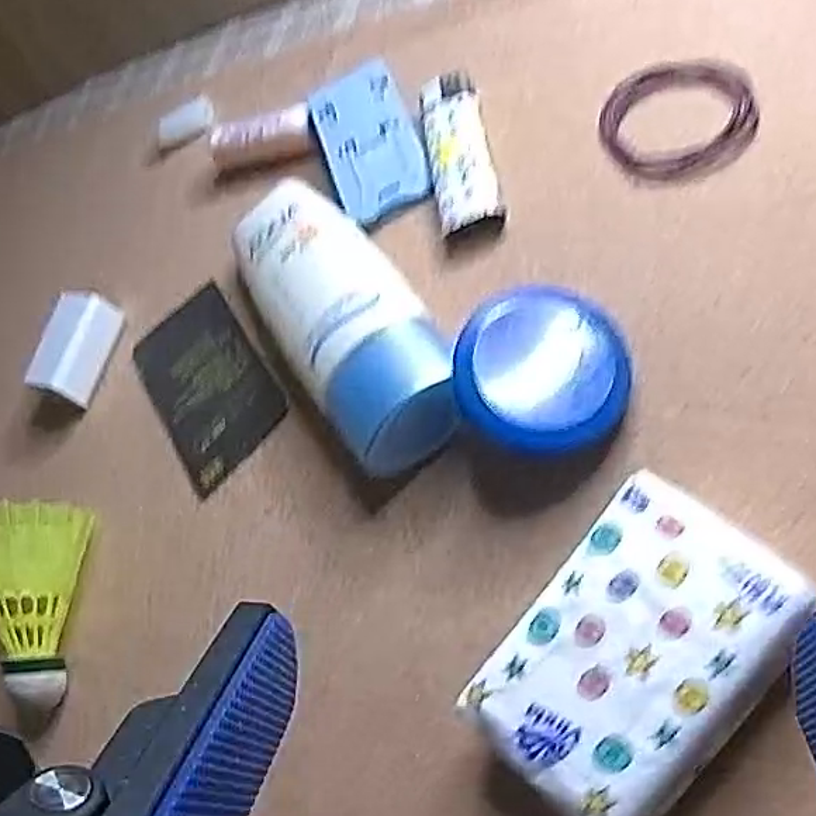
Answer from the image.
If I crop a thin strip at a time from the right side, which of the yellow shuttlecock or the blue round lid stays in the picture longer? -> the yellow shuttlecock
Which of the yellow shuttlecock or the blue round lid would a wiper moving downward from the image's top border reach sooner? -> the blue round lid
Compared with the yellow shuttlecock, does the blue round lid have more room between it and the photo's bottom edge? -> yes
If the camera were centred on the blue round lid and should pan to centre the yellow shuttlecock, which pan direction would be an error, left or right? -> right
